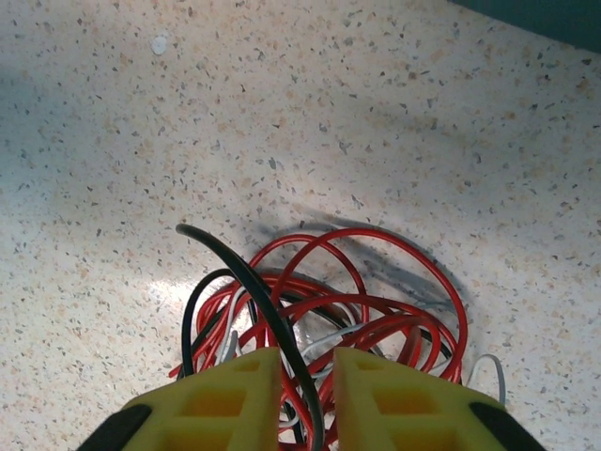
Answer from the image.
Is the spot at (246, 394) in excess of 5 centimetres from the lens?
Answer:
yes
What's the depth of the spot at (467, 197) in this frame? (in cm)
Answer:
roughly 15.0 centimetres
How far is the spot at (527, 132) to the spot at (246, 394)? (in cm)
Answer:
roughly 14.0 centimetres
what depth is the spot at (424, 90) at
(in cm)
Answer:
roughly 14.5 centimetres
